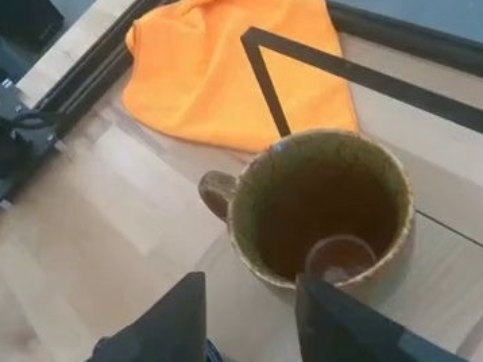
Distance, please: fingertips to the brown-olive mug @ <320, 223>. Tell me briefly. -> 22.3cm, roughly.
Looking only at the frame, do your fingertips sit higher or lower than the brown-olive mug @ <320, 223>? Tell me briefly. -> In the frame, the fingertips appear lower than the brown-olive mug @ <320, 223>.
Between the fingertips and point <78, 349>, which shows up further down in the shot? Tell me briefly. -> In the shot, point <78, 349> appears further down.
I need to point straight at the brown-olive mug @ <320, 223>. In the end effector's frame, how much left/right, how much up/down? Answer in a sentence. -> You'd move 6.4cm to the right and 5.7cm down.
